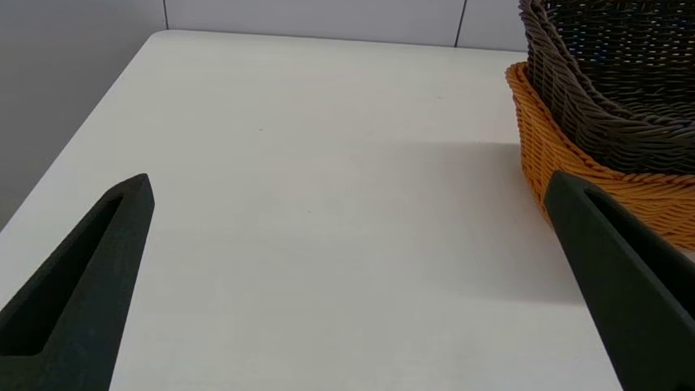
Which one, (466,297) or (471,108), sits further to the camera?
(471,108)

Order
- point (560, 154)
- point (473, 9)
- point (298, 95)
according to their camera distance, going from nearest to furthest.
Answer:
point (560, 154) < point (298, 95) < point (473, 9)

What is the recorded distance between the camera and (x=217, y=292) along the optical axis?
0.35 m

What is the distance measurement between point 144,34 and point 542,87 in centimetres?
53.8

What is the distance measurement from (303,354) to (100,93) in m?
0.61

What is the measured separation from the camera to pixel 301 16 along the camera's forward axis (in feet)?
2.30

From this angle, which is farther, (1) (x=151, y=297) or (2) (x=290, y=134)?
(2) (x=290, y=134)

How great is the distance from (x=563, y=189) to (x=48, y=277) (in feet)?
0.34

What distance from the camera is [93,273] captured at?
8.5 cm

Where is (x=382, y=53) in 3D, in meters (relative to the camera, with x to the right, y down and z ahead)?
(0.045, -0.186, 0.695)

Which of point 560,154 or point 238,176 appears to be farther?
point 238,176

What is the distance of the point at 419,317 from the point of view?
35.4cm

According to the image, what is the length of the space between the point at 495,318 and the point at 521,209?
0.441ft

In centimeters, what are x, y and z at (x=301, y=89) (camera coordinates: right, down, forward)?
(-5.3, -12.0, 59.4)

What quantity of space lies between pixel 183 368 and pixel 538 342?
0.750 feet

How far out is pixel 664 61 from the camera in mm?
516

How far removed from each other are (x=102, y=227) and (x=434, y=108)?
52.4 cm

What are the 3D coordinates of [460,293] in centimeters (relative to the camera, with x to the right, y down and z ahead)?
(8.0, 7.0, 37.6)

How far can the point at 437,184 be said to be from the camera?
47.7 centimetres

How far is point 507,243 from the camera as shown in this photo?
426 millimetres

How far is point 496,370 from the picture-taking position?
12.91 inches

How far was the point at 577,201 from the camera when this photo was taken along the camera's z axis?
0.11 meters

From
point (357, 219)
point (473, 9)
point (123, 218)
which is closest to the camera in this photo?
point (123, 218)
